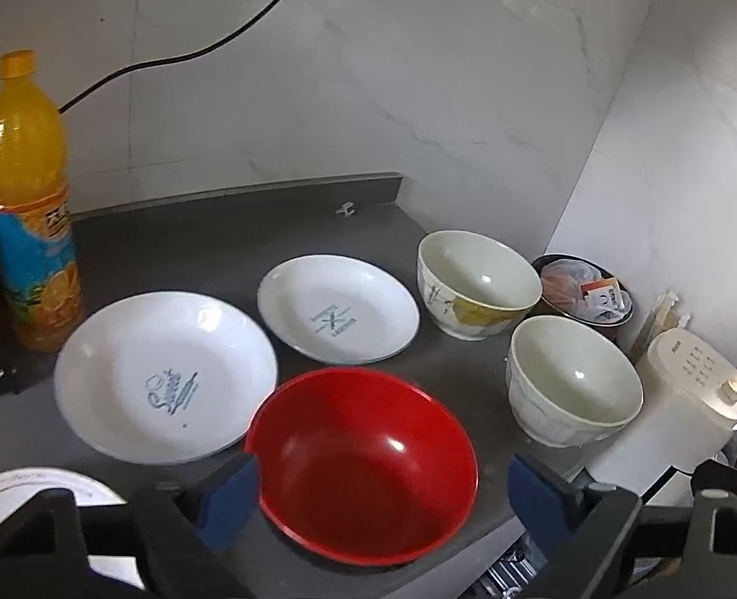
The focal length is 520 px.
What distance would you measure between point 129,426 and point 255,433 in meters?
0.138

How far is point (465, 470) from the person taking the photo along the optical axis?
36.2 cm

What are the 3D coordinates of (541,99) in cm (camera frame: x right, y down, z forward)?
(31.7, -37.8, 87.9)

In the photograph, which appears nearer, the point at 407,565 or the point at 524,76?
the point at 407,565

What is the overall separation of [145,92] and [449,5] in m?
0.426

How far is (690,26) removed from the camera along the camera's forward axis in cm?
79.5

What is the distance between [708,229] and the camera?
0.881m

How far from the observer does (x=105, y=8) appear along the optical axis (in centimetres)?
42.4

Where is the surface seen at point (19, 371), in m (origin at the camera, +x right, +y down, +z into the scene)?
(-0.341, 0.063, 0.419)

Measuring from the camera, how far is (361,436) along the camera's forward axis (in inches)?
16.43

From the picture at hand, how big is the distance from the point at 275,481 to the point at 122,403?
17.1 centimetres

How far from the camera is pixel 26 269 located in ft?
1.243

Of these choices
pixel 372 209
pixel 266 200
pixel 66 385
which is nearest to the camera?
pixel 66 385

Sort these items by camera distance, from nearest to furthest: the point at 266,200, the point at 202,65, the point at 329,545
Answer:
the point at 329,545 → the point at 202,65 → the point at 266,200

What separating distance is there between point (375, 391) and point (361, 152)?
17.49 inches

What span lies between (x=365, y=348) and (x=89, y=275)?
1.089 ft

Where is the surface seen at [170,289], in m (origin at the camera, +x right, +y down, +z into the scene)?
(-0.223, -0.014, 0.558)

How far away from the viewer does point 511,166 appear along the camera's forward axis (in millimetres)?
960

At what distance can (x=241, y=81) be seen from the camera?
1.884ft

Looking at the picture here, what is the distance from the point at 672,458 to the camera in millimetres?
653

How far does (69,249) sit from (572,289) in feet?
2.850

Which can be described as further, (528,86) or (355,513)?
(528,86)

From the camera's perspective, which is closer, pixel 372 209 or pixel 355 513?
pixel 355 513
